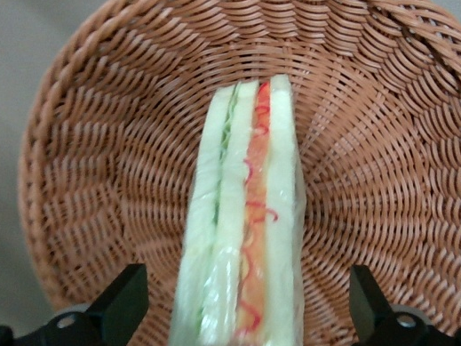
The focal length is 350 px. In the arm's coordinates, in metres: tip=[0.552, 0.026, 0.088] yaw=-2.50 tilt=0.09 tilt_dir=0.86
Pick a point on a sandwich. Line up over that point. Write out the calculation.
Sandwich: pixel (242, 226)
Where the gripper would land: (251, 269)
Gap right in the picture ≈ -0.001 m
Gap up in the picture ≈ 0.025 m
Picture right, in the arm's axes = (cos(yaw), sin(yaw)) = (cos(-2.50), sin(-2.50)) = (-0.801, -0.598)
Picture up, in the arm's axes = (-sin(yaw), cos(yaw)) = (0.598, -0.801)
Move = gap right * picture right + gap up * picture up = -0.001 * (-0.801, -0.598) + 0.025 * (0.598, -0.801) = (0.016, -0.019) m
Target = tip + move = (0.552, 0.026) + (0.016, -0.019) = (0.568, 0.007) m
Distance to move = sqrt(0.016^2 + (-0.019)^2) = 0.025 m
Lined up before moving (within 0.02 m)? 0.025 >= 0.02, so no
